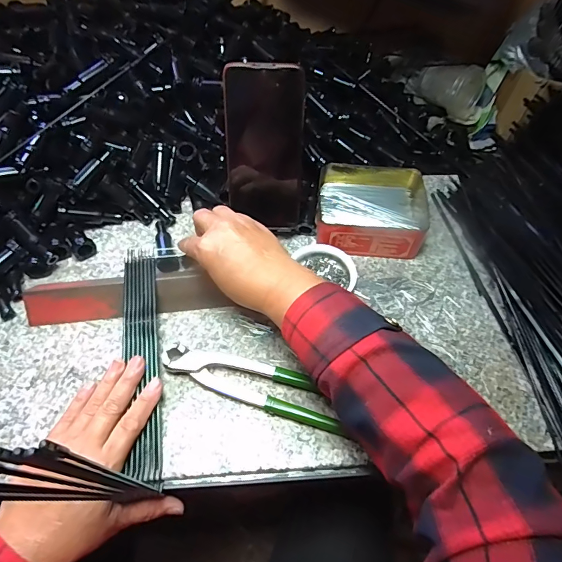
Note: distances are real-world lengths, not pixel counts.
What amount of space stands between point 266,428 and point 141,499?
0.378 feet

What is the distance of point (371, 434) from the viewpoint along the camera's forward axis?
0.287 m

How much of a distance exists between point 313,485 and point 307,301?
1.047ft

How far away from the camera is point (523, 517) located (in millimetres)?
212

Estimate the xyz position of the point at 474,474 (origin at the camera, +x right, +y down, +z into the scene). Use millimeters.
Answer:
(113, 113, 239)

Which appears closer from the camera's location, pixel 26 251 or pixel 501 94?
pixel 26 251

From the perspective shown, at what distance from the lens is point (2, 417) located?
1.193 ft

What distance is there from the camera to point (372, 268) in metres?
0.464

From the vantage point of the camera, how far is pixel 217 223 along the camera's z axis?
14.56 inches

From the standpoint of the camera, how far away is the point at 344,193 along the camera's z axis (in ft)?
1.676

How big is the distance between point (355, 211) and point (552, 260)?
0.697 feet

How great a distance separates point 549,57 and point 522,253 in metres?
0.278

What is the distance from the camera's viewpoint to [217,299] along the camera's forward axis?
1.418 ft

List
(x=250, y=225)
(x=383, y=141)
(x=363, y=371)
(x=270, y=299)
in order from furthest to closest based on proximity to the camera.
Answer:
(x=383, y=141) > (x=250, y=225) > (x=270, y=299) > (x=363, y=371)

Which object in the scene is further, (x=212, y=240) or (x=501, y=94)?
(x=501, y=94)

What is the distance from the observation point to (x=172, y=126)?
49.1cm

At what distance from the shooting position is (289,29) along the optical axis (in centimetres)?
53.0

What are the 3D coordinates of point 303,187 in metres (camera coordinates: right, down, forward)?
(0.026, -0.109, 0.478)

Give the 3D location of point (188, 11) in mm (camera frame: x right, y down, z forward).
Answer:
(-112, -325, 494)

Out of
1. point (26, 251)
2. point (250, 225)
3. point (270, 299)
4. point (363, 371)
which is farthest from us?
point (26, 251)

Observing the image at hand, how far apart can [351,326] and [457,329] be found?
0.179m

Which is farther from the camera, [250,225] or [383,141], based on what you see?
[383,141]

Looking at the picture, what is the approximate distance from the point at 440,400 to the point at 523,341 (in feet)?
0.672
